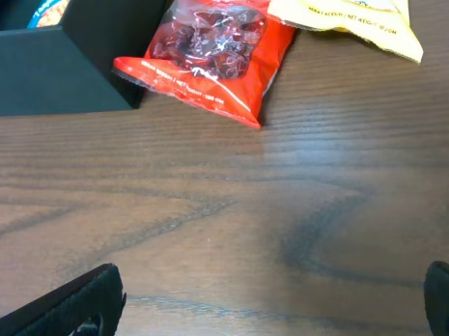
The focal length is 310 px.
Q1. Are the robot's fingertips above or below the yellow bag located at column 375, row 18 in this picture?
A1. below

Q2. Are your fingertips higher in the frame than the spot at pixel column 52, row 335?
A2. yes

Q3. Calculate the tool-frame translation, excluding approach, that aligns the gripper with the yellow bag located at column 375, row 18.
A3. right by 2.8 in, up by 3.1 in

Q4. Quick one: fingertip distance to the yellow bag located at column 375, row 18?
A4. 7.6 in

